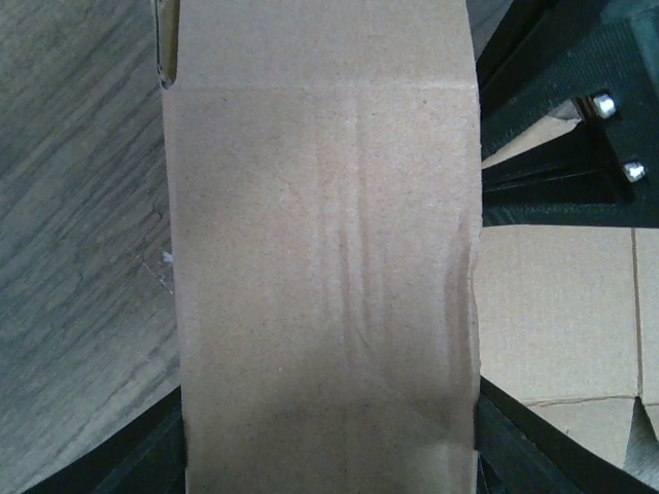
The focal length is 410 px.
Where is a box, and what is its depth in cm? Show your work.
Pixel: (321, 118)
Endpoints: (173, 247), (474, 244)
Size in pixels = sqrt((474 - 173)^2 + (247 - 244)^2) = 301 px
Real size ≈ 5.3 cm
Distance = focal length * real size / size in pixels = 410 * 5.3 / 301 = 7.2 cm
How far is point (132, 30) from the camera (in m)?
0.174
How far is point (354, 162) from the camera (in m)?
0.070
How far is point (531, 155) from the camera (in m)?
0.130
